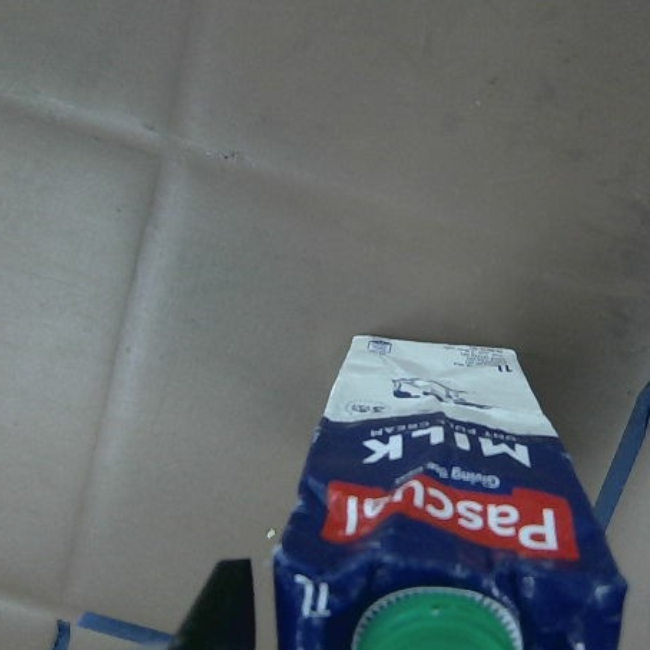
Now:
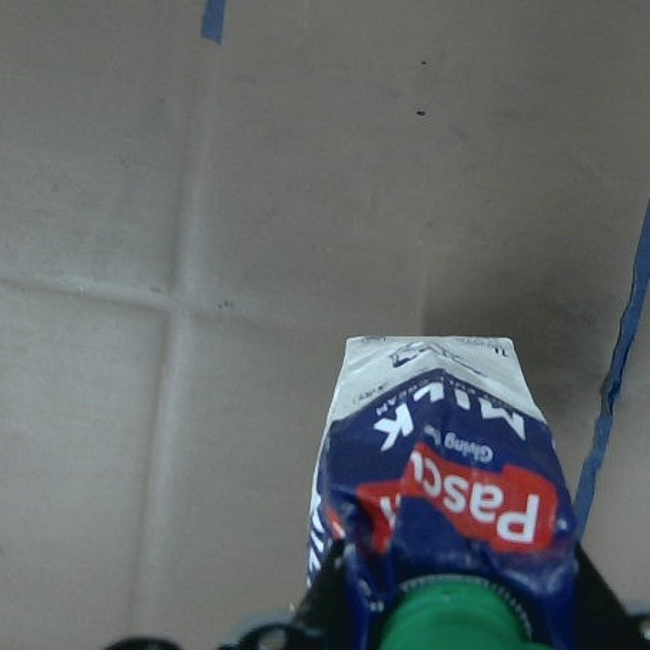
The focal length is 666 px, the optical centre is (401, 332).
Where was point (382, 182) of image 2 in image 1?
[441, 21]
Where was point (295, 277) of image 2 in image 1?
[321, 129]
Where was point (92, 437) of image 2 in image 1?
[54, 303]
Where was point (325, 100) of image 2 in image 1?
out of view
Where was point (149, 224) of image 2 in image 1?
[149, 42]
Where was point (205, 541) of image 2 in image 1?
[178, 444]
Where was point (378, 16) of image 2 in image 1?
out of view
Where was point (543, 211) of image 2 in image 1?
[632, 79]
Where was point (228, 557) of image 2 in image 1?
[203, 466]
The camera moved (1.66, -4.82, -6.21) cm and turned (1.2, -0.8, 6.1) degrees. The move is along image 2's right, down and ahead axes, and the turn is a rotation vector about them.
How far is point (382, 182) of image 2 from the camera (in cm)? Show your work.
In image 1: (441, 21)
Lens distortion: small
With the camera's turn undone = (441, 21) rotated by (-1.2, 0.8, -6.1) degrees = (418, 35)
Disparity in y = 35 − 182 = -147 px
Pixels from centre = 35 − 332 = -297 px
Depth = (focal length × move down − pixels from centre × move ahead) / disparity = (666 × (-4.82) − (-297) × (-6.21)) / (-147) = (-3210.12 − 1844.37) / (-147) = -5054.49 / (-147) = 34.4 cm
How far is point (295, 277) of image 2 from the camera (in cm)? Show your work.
In image 1: (321, 129)
Lens distortion: small
With the camera's turn undone = (321, 129) rotated by (-1.2, 0.8, -6.1) degrees = (311, 154)
Disparity in y = 154 − 277 = -123 px
Pixels from centre = 154 − 332 = -178 px
Depth = (focal length × move down − pixels from centre × move ahead) / disparity = (666 × (-4.82) − (-178) × (-6.21)) / (-123) = (-3210.12 − 1105.38) / (-123) = -4315.5 / (-123) = 35.1 cm
